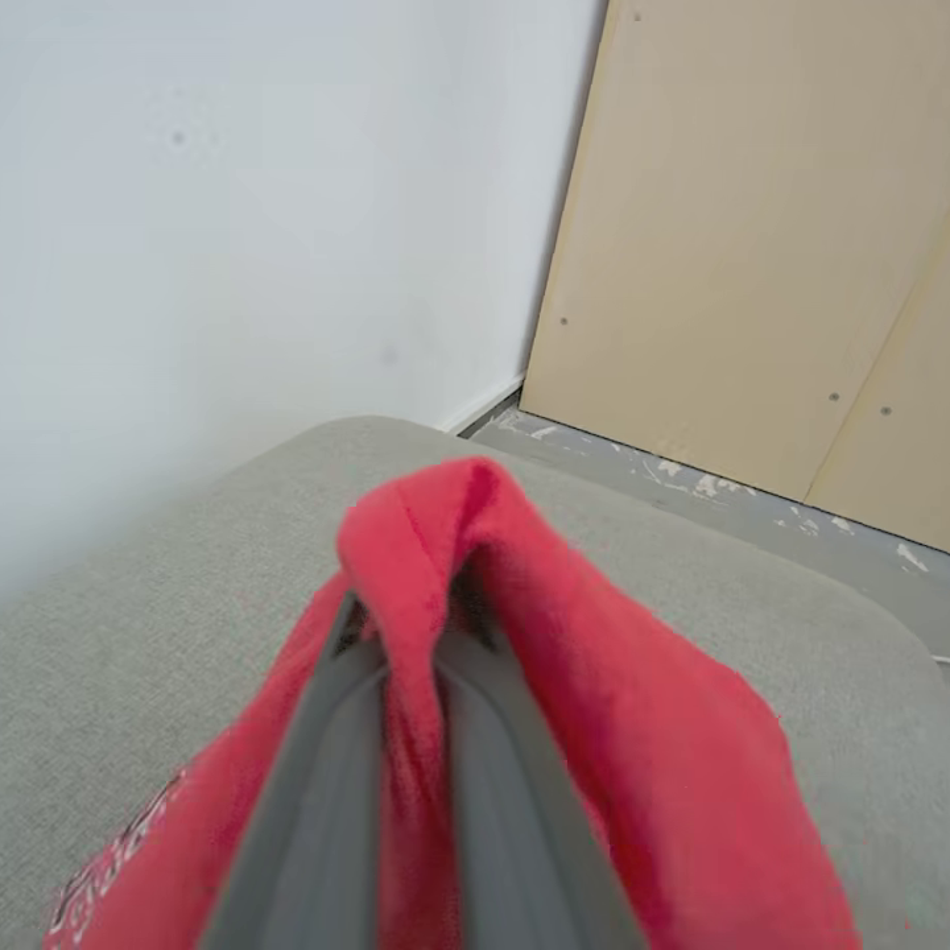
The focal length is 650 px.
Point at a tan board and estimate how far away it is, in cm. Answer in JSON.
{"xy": [788, 114], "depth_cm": 96.5}
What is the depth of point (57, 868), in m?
0.222
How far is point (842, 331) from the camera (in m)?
1.069
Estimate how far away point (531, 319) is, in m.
1.336
